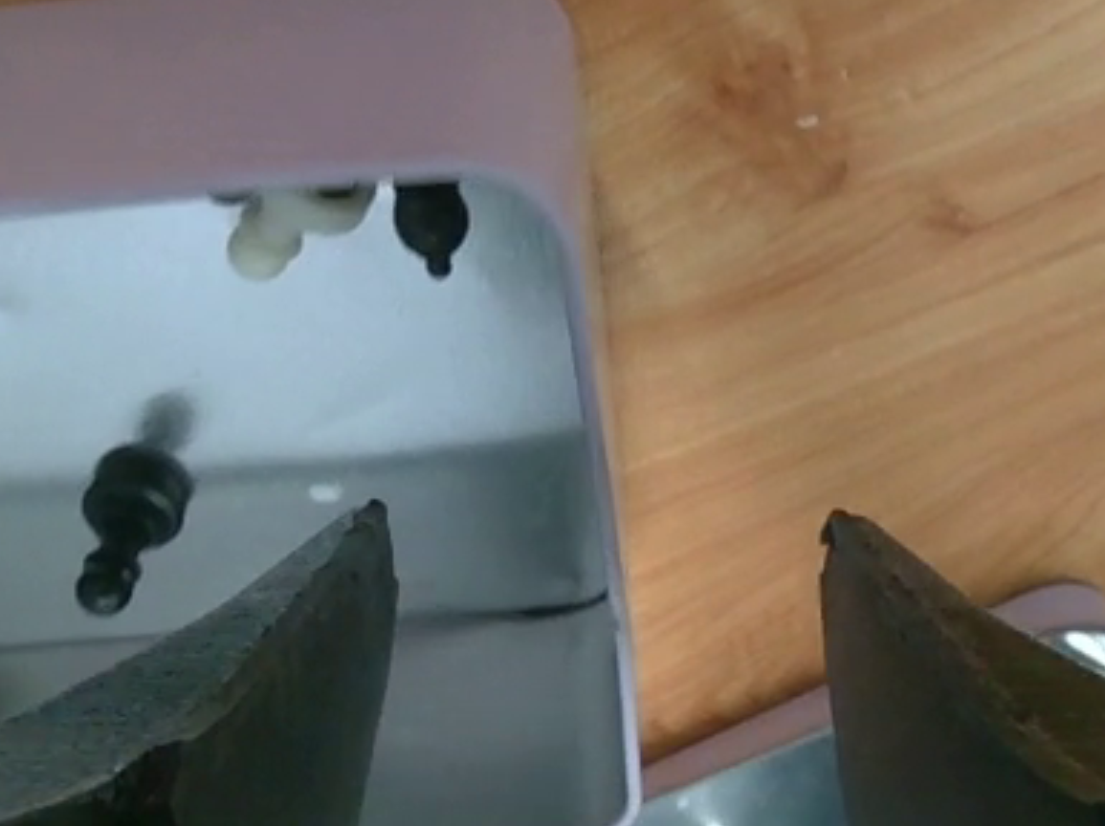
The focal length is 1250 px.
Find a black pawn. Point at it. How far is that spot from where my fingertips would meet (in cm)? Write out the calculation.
Where the fingertips would meet: at (608, 536), depth ~ 14.9 cm
Black pawn: at (136, 494), depth ~ 19.3 cm
Ahead = object depth - fingertip depth = 19.3 - 14.9 = 4.4 cm
Right of the fingertips ~ -7.4 cm
Down from the fingertips ~ -0.1 cm
Distance = sqrt(ahead**2 + right**2 + down**2) = sqrt(4.4**2 + (-7.4)**2 + (-0.1)**2) = 8.6 cm
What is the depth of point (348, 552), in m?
0.123
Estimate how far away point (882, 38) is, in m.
0.159
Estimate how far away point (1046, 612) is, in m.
0.223
